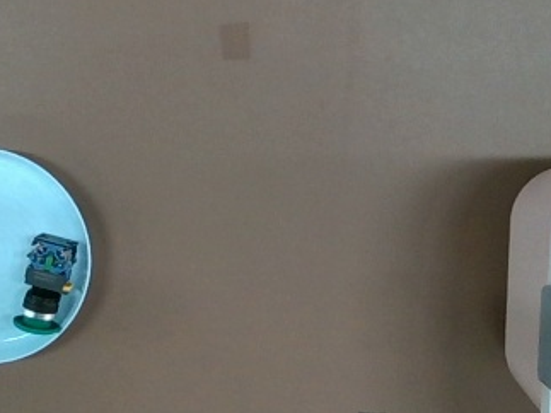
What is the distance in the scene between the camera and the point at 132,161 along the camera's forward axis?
0.55m

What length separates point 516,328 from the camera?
0.54 m

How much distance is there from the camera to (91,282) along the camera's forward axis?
21.96 inches

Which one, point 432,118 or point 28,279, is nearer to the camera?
point 28,279

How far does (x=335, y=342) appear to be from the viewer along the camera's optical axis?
580 mm

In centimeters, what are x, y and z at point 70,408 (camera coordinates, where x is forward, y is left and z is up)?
(57.4, 18.1, -17.8)

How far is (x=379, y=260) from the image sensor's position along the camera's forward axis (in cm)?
57.2

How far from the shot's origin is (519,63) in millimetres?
555

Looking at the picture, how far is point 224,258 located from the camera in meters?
0.56

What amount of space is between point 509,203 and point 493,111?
7.8cm

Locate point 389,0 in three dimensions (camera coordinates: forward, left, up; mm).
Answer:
(540, -91, 167)

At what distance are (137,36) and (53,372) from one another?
0.982 feet

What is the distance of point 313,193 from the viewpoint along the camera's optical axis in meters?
0.56

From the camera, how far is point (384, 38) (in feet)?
1.78

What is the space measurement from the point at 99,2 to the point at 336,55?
19.9 cm

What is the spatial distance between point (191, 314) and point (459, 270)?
230 millimetres

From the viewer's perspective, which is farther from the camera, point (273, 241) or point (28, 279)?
point (273, 241)

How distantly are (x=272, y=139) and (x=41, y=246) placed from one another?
209 mm

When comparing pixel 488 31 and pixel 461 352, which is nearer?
pixel 488 31

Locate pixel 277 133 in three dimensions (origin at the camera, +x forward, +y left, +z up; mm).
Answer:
(550, 0, 60)

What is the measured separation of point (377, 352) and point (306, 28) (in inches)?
11.06
